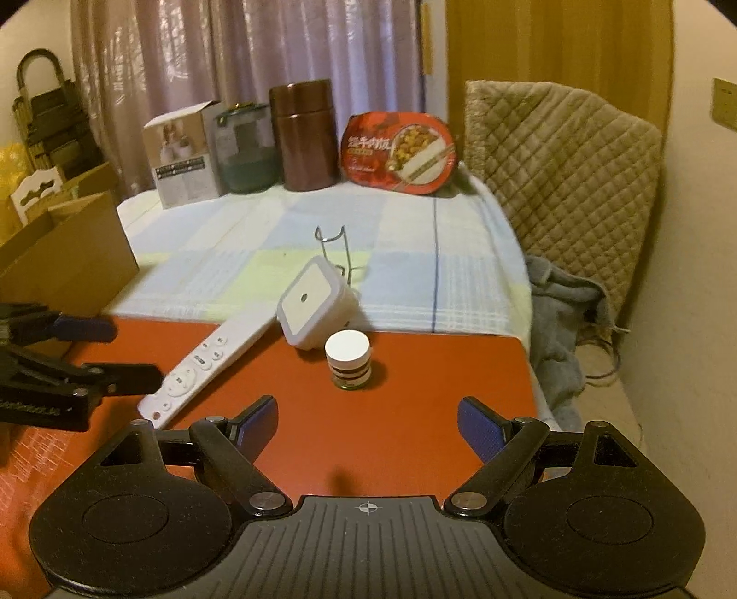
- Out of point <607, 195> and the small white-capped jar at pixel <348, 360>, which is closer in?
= small white-capped jar at pixel <348, 360>
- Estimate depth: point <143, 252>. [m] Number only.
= 0.454
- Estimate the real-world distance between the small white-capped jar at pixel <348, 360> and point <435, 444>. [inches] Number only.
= 3.2
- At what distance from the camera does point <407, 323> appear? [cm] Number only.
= 29.5
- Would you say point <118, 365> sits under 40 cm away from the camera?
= Yes.
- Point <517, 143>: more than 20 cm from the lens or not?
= Yes.
